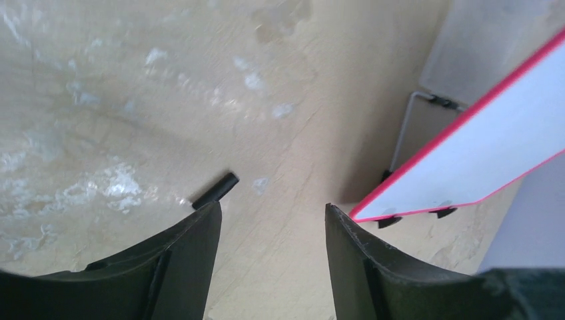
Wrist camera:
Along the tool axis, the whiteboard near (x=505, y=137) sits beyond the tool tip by 4.7 inches.
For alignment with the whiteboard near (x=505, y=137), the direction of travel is right.
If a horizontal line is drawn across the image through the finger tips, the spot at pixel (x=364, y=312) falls below it.
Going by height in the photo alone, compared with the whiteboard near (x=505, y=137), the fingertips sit lower.
